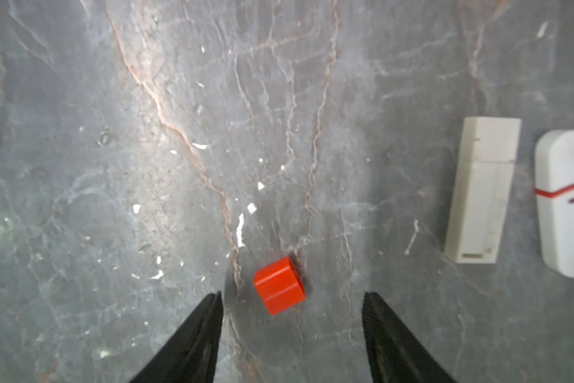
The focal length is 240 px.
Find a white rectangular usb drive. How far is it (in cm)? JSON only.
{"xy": [488, 150], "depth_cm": 9.2}
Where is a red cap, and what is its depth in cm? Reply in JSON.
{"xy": [279, 285], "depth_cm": 9.6}
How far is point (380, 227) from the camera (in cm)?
10.2
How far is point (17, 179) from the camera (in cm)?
9.0
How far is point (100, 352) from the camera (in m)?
0.10
